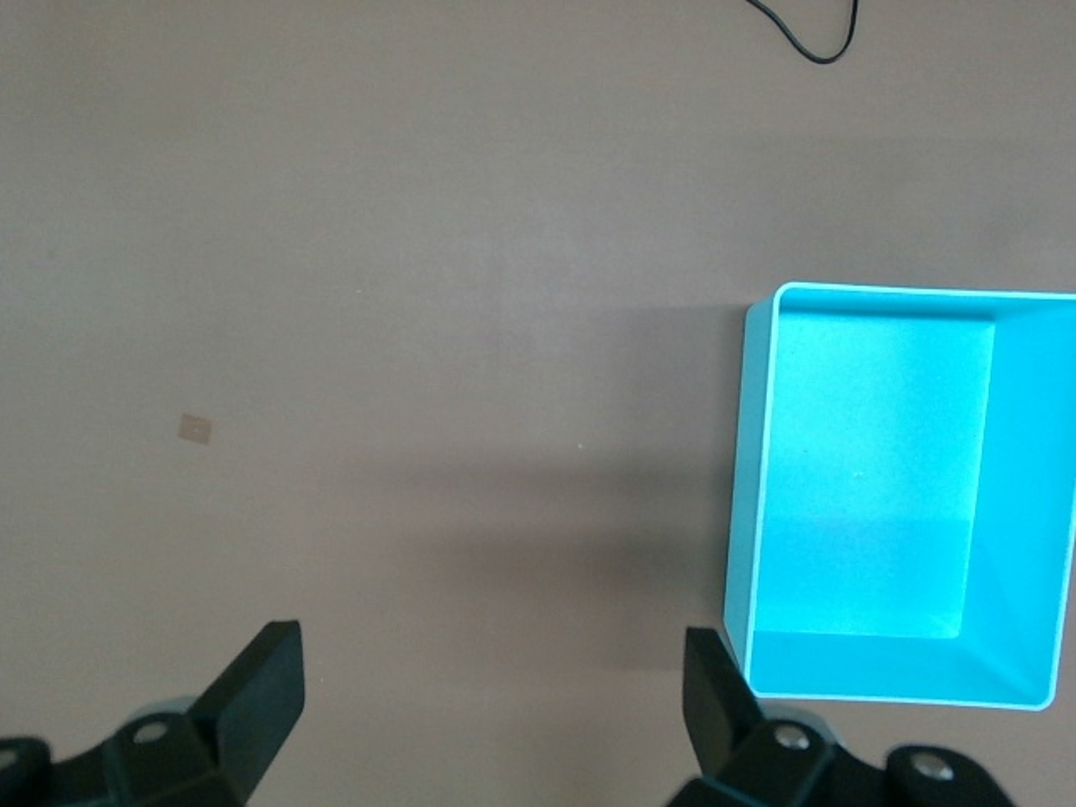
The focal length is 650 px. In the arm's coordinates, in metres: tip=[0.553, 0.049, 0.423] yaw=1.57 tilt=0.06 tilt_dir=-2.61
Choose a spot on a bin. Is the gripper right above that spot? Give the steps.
Bin: at (748, 488)
Spot straight below the gripper: (540, 442)
Error right in the image ≈ 0.171 m
Error up in the image ≈ -0.033 m
Image right, in the arm's axes = (cos(yaw), sin(yaw)) = (cos(1.57), sin(1.57)) = (0.001, 1.000)
Image up, in the arm's axes = (-sin(yaw), cos(yaw)) = (-1.000, 0.001)
Move = error right · image right + error up · image up = 0.171 · (0.001, 1.000) + (-0.033) · (-1.000, 0.001) = (0.033, 0.171) m
Target = tip + move = (0.553, 0.049) + (0.033, 0.171) = (0.586, 0.220) m
Length of the move = √(0.033² + 0.171²) = 0.174 m
Lined up (within 0.02 m)? 0.174 ≥ 0.02, so no
